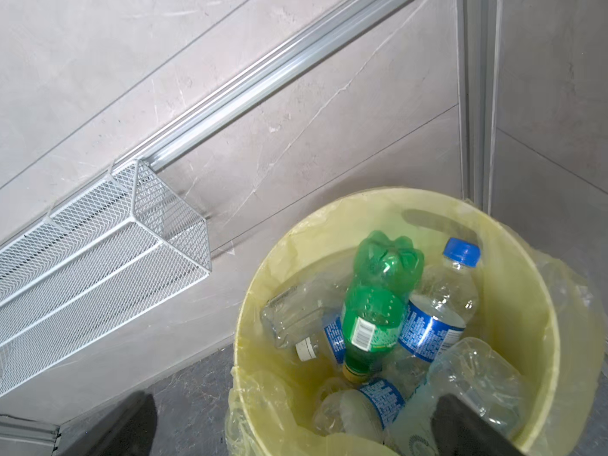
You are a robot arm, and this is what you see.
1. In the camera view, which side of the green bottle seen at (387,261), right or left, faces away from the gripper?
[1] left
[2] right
2
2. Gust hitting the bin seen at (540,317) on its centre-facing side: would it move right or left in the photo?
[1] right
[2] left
1
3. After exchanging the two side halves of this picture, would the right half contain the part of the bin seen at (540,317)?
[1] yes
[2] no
2
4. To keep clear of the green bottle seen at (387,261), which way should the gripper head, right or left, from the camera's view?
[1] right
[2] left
2
